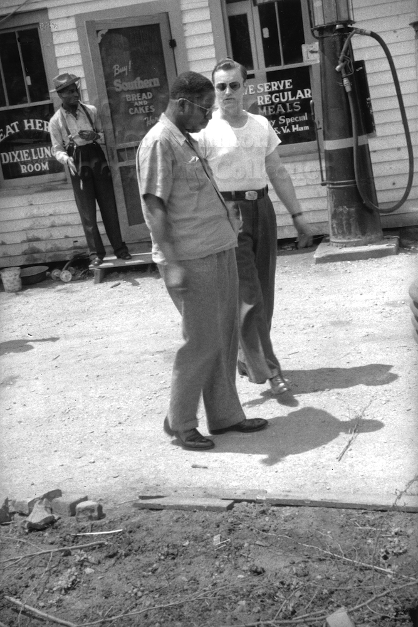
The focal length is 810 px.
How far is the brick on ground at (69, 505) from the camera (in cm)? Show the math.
Edge pixels: (52, 500), (87, 500)
True size ≈ 16.8 cm
Size in pixels = 87 − 52 = 35 px
Depth = focal length × true size / size in pixels = 810 × 16.8 / 35 = 388.8 cm
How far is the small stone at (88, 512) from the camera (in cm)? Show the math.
Edge pixels: (75, 515), (104, 515)
True size ≈ 13.8 cm
Size in pixels = 104 − 75 = 29 px
Depth = focal length × true size / size in pixels = 810 × 13.8 / 29 = 385.4 cm
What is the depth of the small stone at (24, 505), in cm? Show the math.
Edge pixels: (10, 503), (37, 500)
True size ≈ 13.4 cm
Size in pixels = √((37 − 10)² + (503 − 500)²) = 27 px
Depth = focal length × true size / size in pixels = 810 × 13.4 / 27 = 402.0 cm
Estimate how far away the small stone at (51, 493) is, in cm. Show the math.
Edge pixels: (41, 498), (61, 490)
True size ≈ 10.8 cm
Size in pixels = √((61 − 41)² + (498 − 490)²) = 22 px
Depth = focal length × true size / size in pixels = 810 × 10.8 / 22 = 397.6 cm
